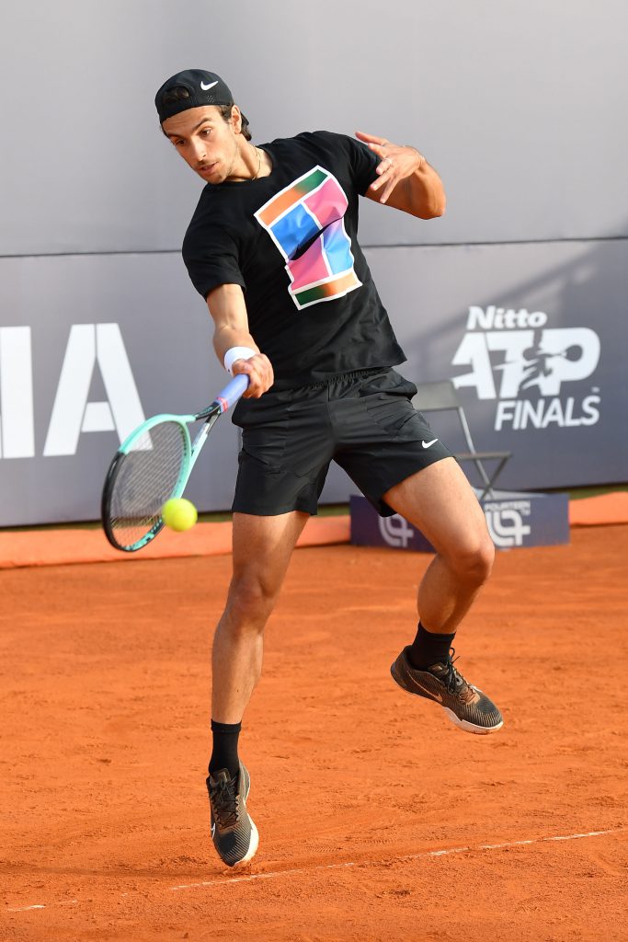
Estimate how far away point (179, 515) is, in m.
6.551
